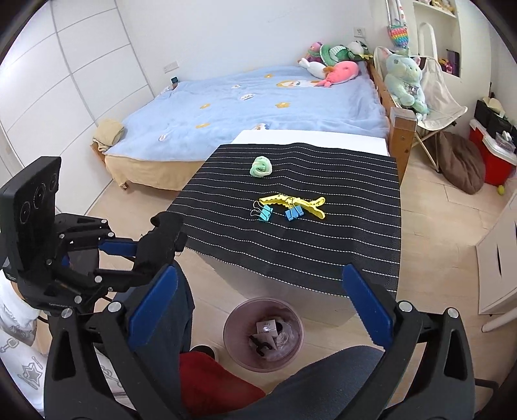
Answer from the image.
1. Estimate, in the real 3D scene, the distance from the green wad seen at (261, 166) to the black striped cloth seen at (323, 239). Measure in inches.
Around 7.1 inches.
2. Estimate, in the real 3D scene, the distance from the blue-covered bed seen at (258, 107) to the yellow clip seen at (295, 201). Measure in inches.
Around 28.4 inches.
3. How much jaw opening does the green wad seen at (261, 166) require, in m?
I'd say 0.040 metres.
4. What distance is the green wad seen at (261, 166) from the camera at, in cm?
The green wad seen at (261, 166) sits about 36.5 centimetres away.
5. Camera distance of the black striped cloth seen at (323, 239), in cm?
That's 26.3 centimetres.
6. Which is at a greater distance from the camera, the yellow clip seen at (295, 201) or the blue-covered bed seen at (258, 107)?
The blue-covered bed, I'd say.
